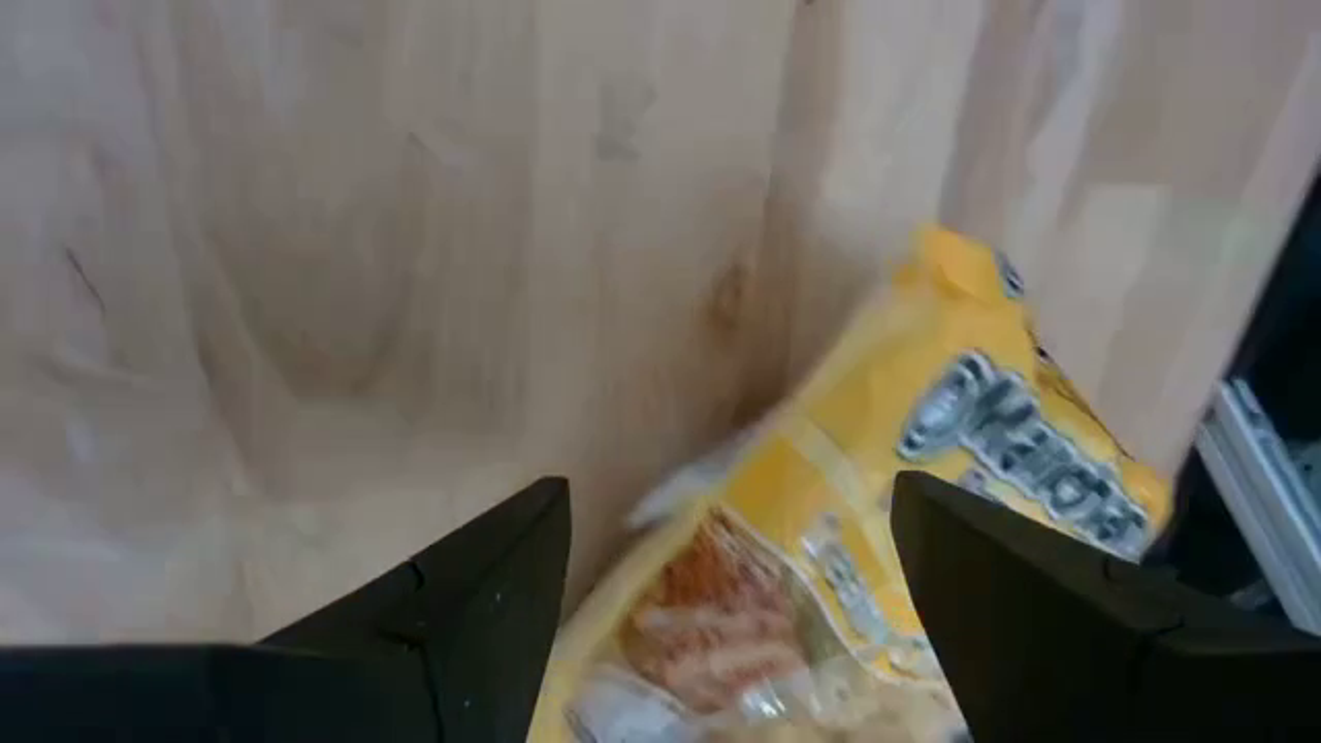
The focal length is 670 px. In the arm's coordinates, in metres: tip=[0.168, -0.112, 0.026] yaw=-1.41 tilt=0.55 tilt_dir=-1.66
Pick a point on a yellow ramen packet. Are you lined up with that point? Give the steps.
Yellow ramen packet: pixel (746, 636)
Going straight down, the gripper lands at: (637, 413)
Offset right in the picture: about 0.001 m
Offset up in the picture: about -0.029 m
Picture right, in the arm's axes = (cos(yaw), sin(yaw)) = (cos(-1.41), sin(-1.41)) = (0.160, -0.987)
Picture up, in the arm's axes = (-sin(yaw), cos(yaw)) = (0.987, 0.160)
Move = offset right * picture right + offset up * picture up = 0.001 * (0.160, -0.987) + (-0.029) * (0.987, 0.160) = (-0.028, -0.006) m
Goal = tip + move = (0.168, -0.112) + (-0.028, -0.006) = (0.140, -0.118) m
Distance to move = sqrt((-0.028)^2 + (-0.006)^2) = 0.029 m
Lined up (within 0.02 m)? 0.029 >= 0.02, so no
